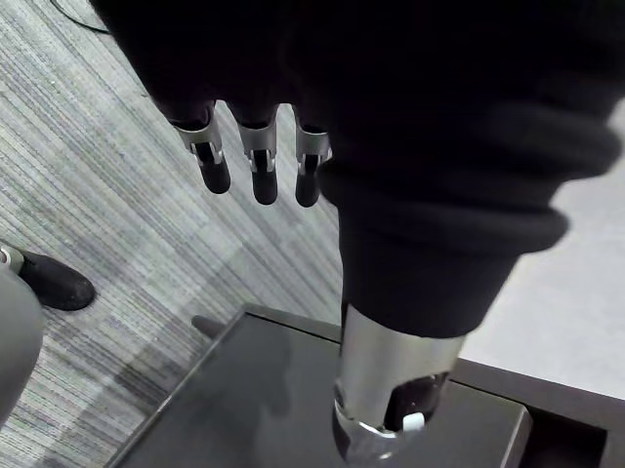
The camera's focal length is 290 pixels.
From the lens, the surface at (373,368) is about 7.4 cm away.
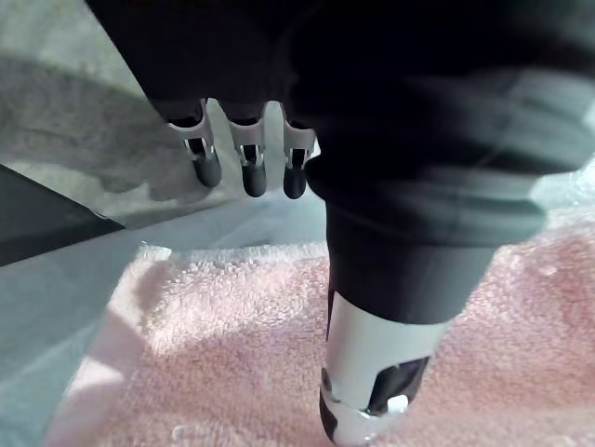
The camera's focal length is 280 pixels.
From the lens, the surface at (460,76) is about 4.1 cm away.
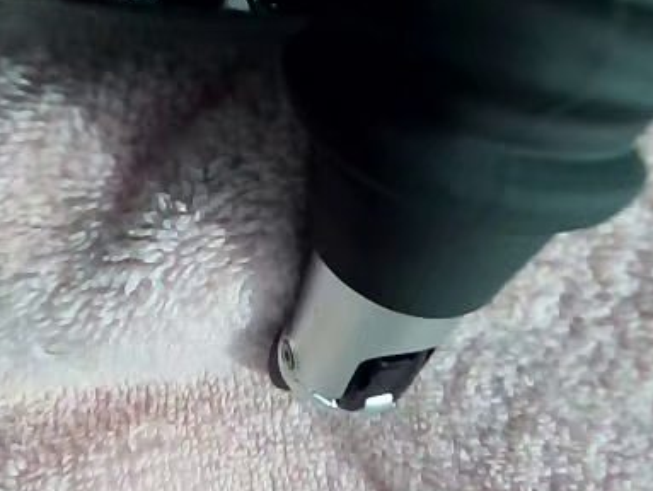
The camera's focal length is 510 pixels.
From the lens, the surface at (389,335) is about 7.5 cm away.
